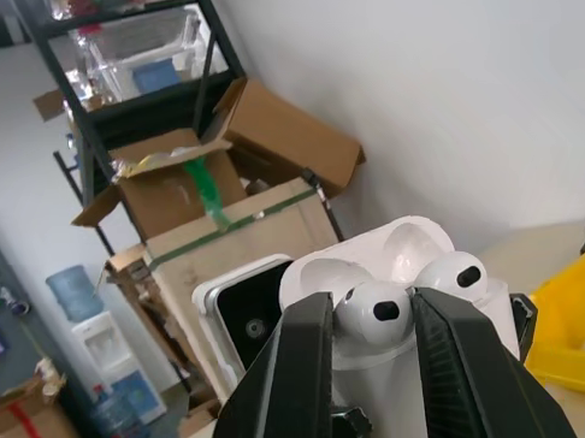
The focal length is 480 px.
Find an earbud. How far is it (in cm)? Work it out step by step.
Pixel: (372, 313)
Edge pixels: (373, 280), (373, 345)
Size in the image = 345 − 280 = 65 px
True size ≈ 1.4 cm
Depth = focal length × true size ÷ size in the image = 480 × 1.4 ÷ 65 = 10.3 cm
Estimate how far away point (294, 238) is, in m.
1.103
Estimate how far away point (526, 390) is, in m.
0.066
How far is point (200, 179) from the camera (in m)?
1.017
